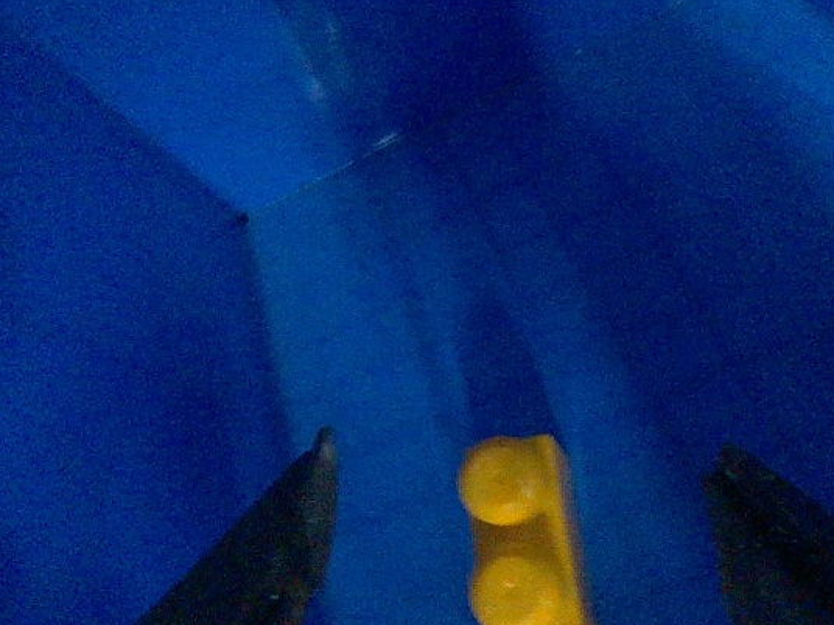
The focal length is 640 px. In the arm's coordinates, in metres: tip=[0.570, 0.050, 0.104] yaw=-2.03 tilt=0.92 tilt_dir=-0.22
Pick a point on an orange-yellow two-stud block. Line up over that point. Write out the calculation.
Orange-yellow two-stud block: at (523, 541)
Where the gripper would land: (615, 524)
Gap right in the picture: about -0.024 m
Gap up in the picture: about -0.006 m
Picture right, in the arm's axes = (cos(yaw), sin(yaw)) = (cos(-2.03), sin(-2.03)) = (-0.443, -0.896)
Picture up, in the arm's axes = (-sin(yaw), cos(yaw)) = (0.896, -0.443)
Move = gap right * picture right + gap up * picture up = -0.024 * (-0.443, -0.896) + (-0.006) * (0.896, -0.443) = (0.005, 0.024) m
New position = tip + move = (0.570, 0.050) + (0.005, 0.024) = (0.575, 0.074) m
Distance to move = sqrt(0.005^2 + 0.024^2) = 0.025 m
Lined up before the move (within 0.02 m)? 0.025 >= 0.02, so no
